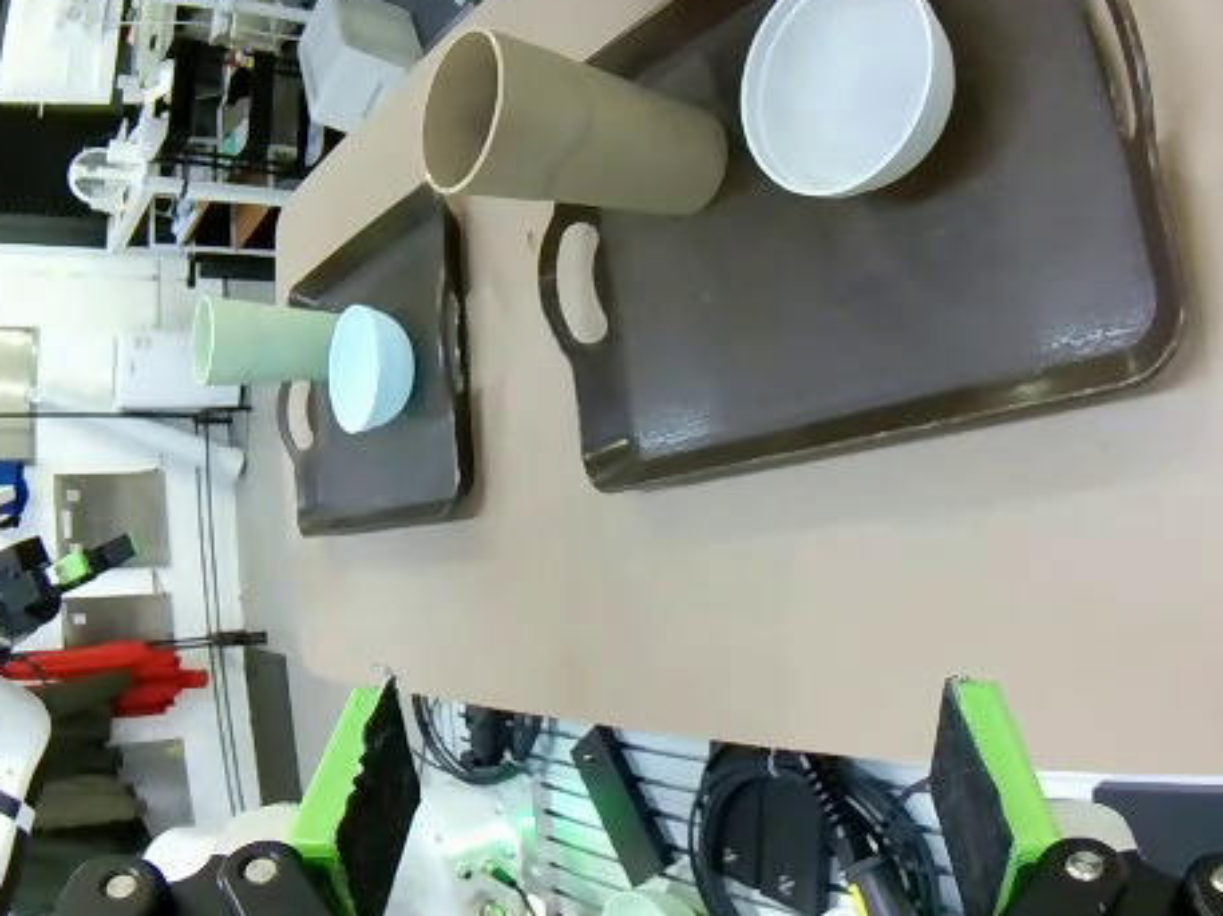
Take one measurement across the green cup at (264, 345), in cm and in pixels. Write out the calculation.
Real size ≈ 7.2 cm
Edge pixels: (264, 306), (264, 381)
Size in the image = 381 - 306 = 75 px
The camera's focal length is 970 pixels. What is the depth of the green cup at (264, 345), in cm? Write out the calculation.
Depth = focal length · real size / size in the image = 970 · 7.2 / 75 = 93.1 cm
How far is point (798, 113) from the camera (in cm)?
47.9
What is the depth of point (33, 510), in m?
3.487
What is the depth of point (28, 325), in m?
3.447
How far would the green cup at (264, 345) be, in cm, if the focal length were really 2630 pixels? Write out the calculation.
Depth = focal length · real size / size in the image = 2630 · 7.2 / 75 = 252.5 cm
